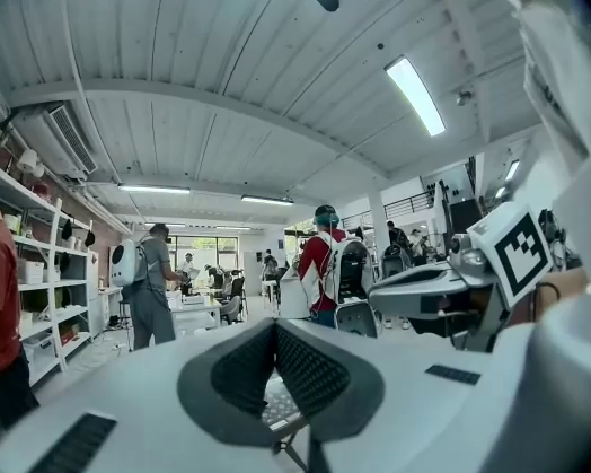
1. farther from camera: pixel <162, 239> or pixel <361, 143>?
Pixel <361, 143>.
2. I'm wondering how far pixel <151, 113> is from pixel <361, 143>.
273 centimeters.
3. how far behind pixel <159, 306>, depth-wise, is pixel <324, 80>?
19 centimeters.
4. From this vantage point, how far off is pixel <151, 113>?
121 centimeters.
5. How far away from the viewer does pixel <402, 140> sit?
229 centimeters.
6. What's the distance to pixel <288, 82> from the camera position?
132 centimeters.
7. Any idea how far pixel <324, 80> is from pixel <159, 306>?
263 centimeters.
